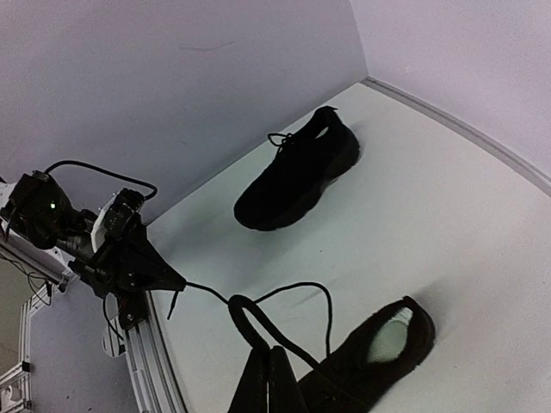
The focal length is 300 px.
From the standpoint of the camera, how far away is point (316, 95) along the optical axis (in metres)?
0.74

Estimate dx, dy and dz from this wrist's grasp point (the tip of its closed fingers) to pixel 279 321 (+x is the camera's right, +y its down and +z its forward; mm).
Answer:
(13, 126, 344)

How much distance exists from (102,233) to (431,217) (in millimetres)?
473

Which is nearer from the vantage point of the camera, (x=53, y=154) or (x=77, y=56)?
(x=77, y=56)

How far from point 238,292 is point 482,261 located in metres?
0.40

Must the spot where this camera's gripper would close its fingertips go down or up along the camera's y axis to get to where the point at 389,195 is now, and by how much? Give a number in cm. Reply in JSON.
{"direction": "up", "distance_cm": 7.1}

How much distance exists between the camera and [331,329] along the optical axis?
39.9cm

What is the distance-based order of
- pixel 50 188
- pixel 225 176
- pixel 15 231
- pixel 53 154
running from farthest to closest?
pixel 225 176 → pixel 53 154 → pixel 15 231 → pixel 50 188

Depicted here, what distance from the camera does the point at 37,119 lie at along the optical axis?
18.32 inches

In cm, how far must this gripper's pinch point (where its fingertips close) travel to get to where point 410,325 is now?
24.7

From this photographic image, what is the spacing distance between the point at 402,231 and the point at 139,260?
0.39 m

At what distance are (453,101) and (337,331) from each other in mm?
525

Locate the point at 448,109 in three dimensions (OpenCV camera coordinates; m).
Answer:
(0.403, -0.219, 0.558)

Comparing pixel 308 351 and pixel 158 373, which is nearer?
pixel 308 351

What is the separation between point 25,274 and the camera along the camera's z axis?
2.165 feet

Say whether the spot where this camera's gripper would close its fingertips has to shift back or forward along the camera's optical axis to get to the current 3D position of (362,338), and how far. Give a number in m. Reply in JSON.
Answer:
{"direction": "forward", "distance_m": 0.214}

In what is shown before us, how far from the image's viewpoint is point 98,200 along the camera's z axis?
0.64 metres

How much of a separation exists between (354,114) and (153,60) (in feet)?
1.52

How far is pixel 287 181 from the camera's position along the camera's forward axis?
51.9cm

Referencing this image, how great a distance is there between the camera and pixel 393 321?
32.5cm

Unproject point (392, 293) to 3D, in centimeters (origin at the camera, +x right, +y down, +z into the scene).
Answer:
(17.8, 12.6, 39.4)

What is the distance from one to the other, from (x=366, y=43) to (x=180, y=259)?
0.70 meters

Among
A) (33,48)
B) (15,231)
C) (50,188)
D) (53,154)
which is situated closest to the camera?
(50,188)

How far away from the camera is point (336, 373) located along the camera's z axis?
0.28m

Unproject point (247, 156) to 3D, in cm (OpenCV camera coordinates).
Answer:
(-5.3, -12.4, 71.5)

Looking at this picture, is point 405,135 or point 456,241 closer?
point 456,241

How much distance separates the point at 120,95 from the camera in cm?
52.7
